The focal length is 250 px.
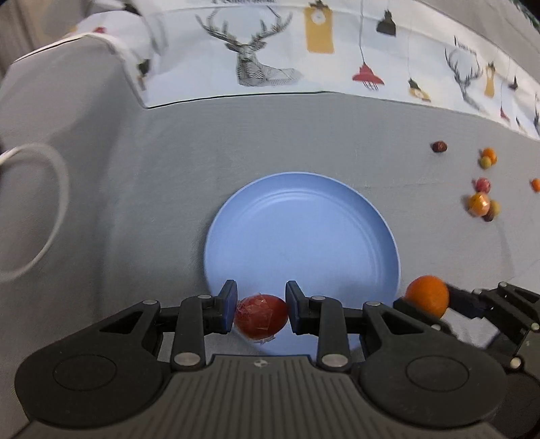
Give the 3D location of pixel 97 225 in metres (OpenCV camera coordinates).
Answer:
(-0.179, 0.001, 0.229)

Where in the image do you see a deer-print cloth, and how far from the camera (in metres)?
(304, 51), 0.419 metres

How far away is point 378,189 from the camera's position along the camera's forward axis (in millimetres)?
311

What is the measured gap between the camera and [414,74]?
1.480 ft

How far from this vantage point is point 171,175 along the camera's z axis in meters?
0.302

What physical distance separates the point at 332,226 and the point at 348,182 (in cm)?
7.9

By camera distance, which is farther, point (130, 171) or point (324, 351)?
point (130, 171)

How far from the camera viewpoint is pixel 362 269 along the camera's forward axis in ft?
0.821

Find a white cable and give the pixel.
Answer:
(64, 189)

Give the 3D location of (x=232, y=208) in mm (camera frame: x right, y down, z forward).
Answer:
(-32, -17, 261)

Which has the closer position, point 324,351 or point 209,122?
point 324,351

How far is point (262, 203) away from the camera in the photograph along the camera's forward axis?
278 mm

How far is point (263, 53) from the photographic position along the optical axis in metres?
0.413

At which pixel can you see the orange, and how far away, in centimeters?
[427, 295], 14.7 centimeters

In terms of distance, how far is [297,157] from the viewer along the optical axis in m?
0.328

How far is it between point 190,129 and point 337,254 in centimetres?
27.0

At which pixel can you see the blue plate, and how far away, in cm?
(304, 236), 26.8 cm

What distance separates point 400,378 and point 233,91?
452 millimetres

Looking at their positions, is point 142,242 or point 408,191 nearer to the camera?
point 142,242

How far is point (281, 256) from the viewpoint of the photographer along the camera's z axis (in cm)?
25.6

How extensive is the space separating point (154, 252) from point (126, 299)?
0.060 metres
